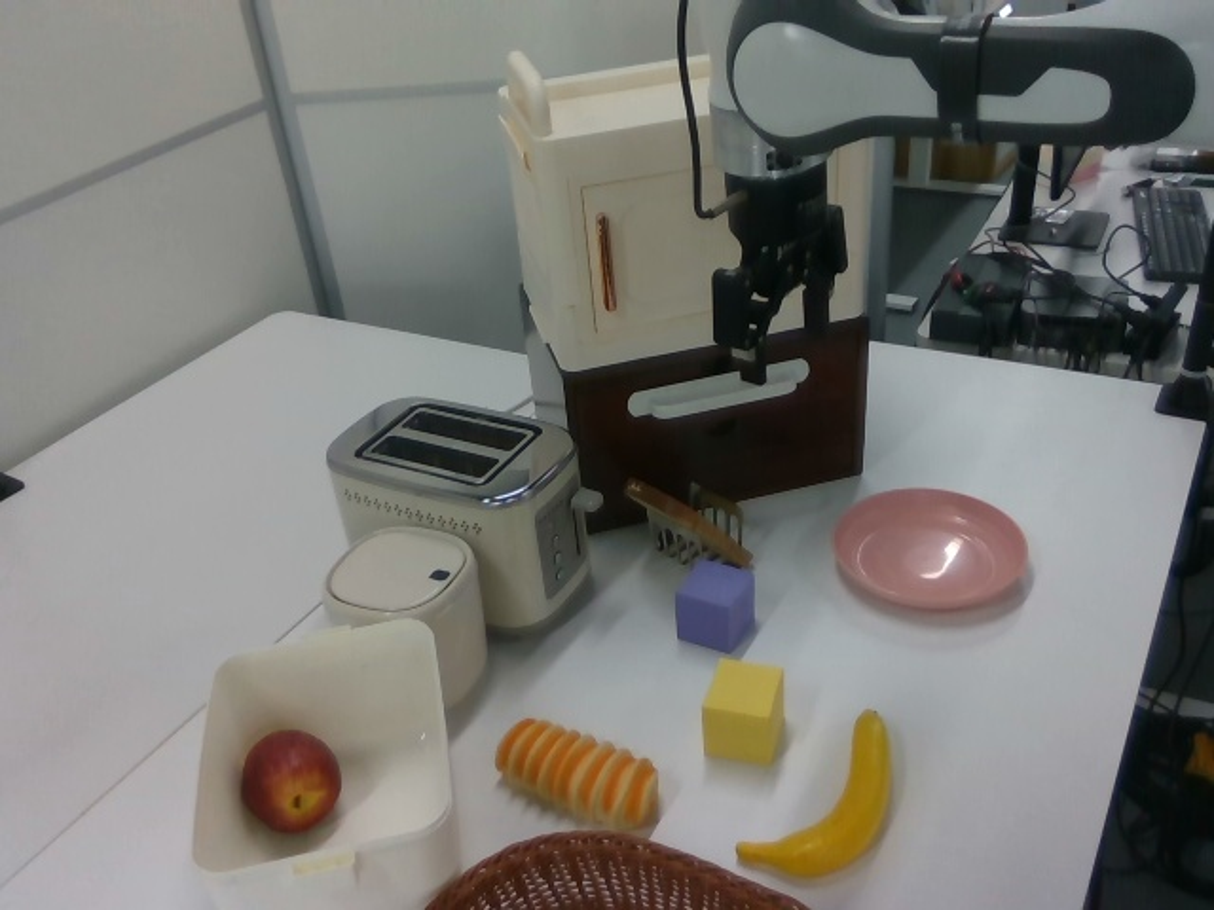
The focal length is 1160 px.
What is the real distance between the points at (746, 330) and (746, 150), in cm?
13.3
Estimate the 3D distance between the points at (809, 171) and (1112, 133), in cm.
27.2
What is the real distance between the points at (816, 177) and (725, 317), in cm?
12.2
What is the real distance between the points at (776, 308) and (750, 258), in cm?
4.4
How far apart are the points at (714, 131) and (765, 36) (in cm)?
17.4
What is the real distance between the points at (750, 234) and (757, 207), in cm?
2.3
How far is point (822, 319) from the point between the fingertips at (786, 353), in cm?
4.6
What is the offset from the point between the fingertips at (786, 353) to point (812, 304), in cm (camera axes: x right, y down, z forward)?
2.4, -4.2, 1.3
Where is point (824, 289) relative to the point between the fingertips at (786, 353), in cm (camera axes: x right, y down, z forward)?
3.1, -5.3, 0.1
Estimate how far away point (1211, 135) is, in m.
0.59
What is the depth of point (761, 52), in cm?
65.8
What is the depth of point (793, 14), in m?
0.65
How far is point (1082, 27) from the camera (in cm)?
58.5
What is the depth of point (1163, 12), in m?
0.57
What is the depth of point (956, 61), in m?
0.61
